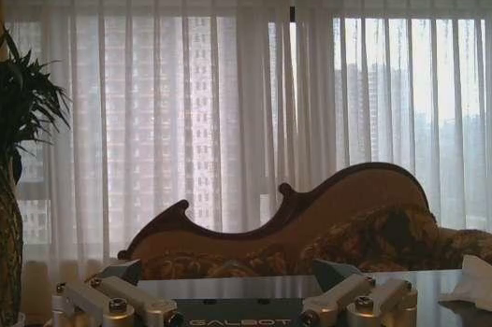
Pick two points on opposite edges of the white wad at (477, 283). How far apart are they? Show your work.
True size ~ 6.7 cm
Edges: (473, 304), (482, 260)
Size in pixels = sqrt((482 - 473)**2 + (304 - 260)**2) = 45 px
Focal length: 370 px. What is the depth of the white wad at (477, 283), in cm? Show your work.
Distance from the camera = focal length * true size / size in pixels = 370 * 6.7 / 45 = 55.1 cm
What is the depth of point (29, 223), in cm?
248.4
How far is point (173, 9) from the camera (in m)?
2.516
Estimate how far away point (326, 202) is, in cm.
195.9
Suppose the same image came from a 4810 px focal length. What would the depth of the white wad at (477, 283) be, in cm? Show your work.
Distance from the camera = focal length * true size / size in pixels = 4810 * 6.7 / 45 = 716.2 cm
